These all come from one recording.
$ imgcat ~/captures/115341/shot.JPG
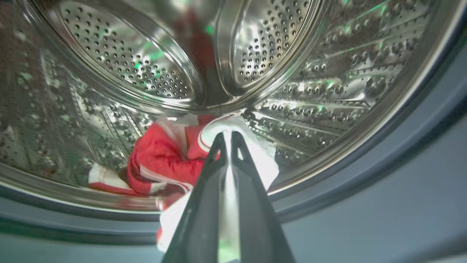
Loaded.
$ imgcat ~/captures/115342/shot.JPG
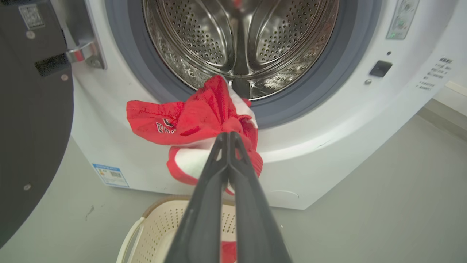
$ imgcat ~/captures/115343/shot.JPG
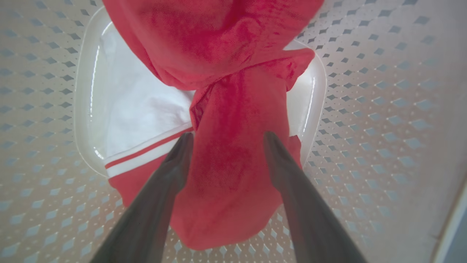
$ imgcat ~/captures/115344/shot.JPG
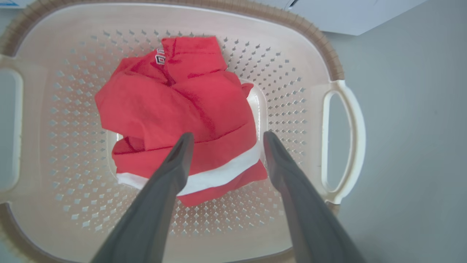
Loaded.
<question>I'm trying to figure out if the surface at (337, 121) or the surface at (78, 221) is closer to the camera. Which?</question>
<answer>surface at (78, 221)</answer>
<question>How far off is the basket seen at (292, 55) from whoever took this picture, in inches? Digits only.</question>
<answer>8.1</answer>
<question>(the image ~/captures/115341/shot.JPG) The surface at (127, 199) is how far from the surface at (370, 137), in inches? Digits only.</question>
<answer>10.1</answer>
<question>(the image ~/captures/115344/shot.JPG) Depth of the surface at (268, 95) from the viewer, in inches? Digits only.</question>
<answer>11.6</answer>
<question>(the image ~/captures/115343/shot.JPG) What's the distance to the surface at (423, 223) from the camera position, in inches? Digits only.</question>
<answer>4.1</answer>
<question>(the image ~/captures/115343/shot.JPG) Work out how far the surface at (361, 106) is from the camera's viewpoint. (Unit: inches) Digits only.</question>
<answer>6.3</answer>
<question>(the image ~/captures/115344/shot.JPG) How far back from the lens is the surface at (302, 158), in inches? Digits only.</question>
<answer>9.1</answer>
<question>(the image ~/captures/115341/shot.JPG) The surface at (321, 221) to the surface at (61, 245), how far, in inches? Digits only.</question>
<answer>8.9</answer>
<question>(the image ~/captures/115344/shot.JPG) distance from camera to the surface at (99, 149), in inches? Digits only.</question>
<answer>9.3</answer>
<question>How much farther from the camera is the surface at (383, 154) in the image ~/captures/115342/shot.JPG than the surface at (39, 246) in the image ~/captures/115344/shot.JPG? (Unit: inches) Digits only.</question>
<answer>28.0</answer>
